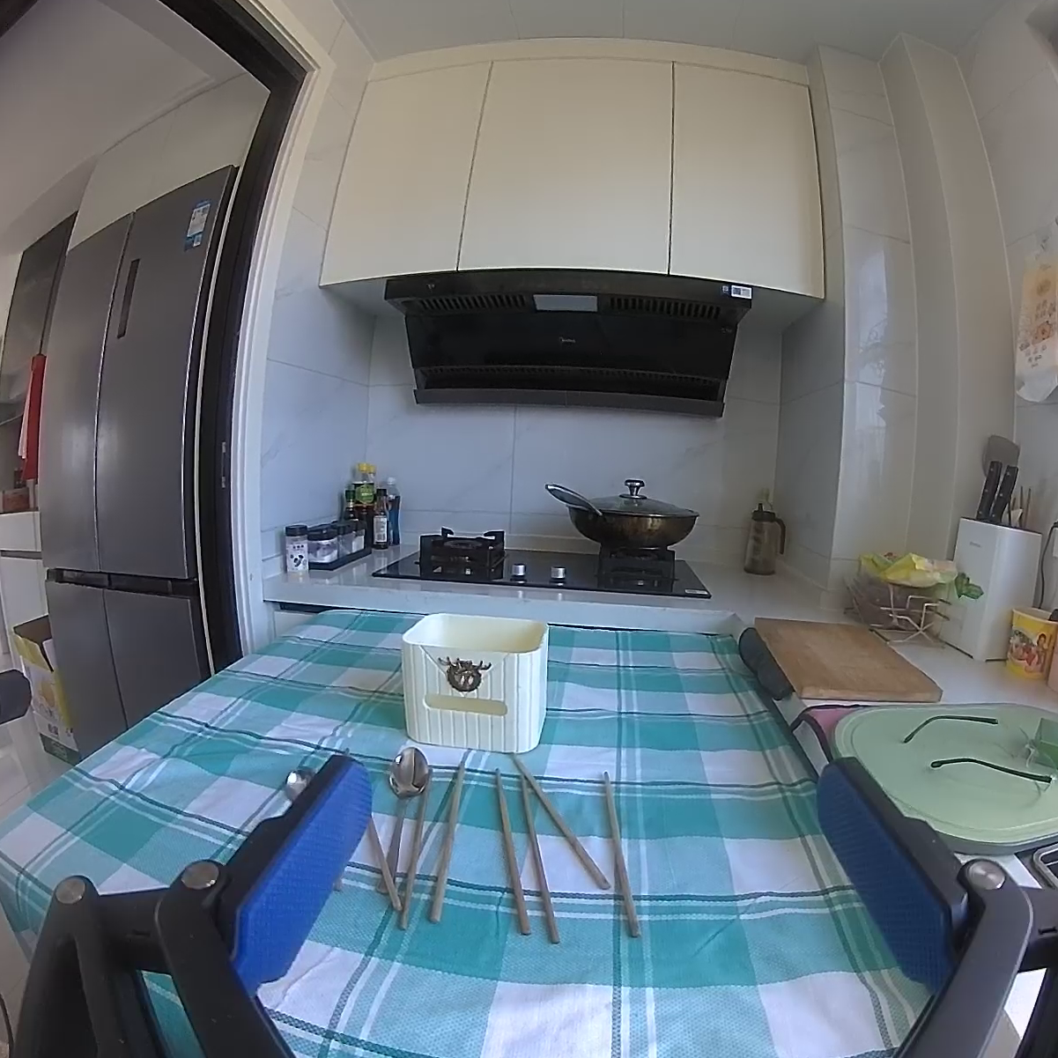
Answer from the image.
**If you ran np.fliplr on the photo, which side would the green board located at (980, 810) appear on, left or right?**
Left.

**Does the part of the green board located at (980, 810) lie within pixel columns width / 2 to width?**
Yes.

